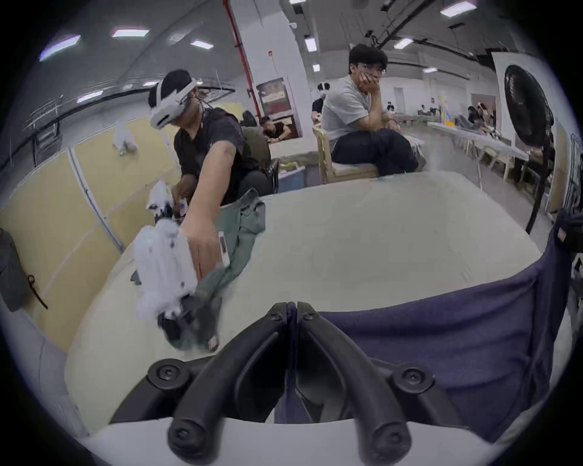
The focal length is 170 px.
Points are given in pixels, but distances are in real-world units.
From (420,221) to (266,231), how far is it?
1.540ft

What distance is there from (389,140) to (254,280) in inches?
35.73

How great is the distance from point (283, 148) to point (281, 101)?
1759 millimetres

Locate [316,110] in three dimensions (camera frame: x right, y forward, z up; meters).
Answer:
(0.390, 2.283, 1.957)

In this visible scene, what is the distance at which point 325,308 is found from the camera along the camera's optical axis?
0.300m

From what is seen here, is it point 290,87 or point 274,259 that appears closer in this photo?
point 274,259

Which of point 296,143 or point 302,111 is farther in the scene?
point 302,111

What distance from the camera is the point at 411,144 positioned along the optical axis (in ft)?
3.808

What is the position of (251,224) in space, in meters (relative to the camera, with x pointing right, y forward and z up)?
(-0.136, 0.569, 0.031)

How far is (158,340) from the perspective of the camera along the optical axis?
28.7cm

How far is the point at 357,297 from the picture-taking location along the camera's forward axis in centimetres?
30.0

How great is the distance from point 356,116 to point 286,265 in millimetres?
853

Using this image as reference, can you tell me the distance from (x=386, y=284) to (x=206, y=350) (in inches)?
15.10

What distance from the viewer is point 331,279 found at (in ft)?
1.148

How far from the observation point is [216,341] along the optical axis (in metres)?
0.281

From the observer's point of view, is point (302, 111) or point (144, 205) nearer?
point (144, 205)

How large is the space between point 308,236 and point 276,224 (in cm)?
13.0

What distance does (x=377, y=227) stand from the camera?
0.436 m

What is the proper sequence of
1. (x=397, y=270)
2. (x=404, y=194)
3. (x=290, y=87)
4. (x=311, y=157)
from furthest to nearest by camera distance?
(x=290, y=87) → (x=311, y=157) → (x=404, y=194) → (x=397, y=270)

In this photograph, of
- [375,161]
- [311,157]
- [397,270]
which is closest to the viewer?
[397,270]

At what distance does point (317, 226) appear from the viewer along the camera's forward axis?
0.500 metres

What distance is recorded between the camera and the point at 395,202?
50.4 cm

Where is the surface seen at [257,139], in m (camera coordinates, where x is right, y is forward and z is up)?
(-0.244, 1.107, 0.673)
